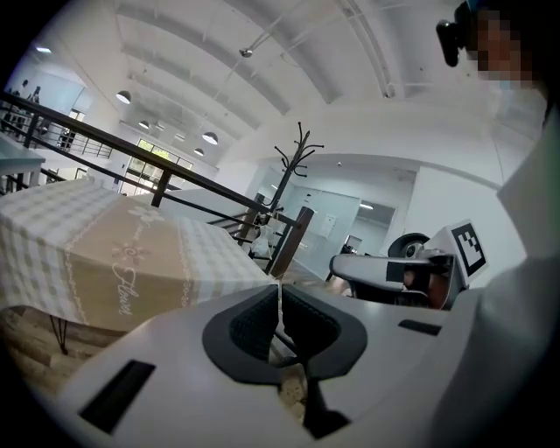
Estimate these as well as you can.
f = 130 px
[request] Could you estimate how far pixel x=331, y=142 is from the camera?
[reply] ~1.98 m.
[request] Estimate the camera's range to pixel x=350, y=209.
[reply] ~3.62 m.
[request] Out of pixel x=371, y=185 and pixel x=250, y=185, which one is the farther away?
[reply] Pixel x=250, y=185.
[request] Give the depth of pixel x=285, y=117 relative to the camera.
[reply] ~3.22 m.
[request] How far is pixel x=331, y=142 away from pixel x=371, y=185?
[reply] ~2.09 m.
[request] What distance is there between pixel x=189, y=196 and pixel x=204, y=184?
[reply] ~1.43 m.
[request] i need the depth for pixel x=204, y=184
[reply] ~0.92 m.
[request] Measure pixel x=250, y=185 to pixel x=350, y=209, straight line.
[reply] ~3.10 m.
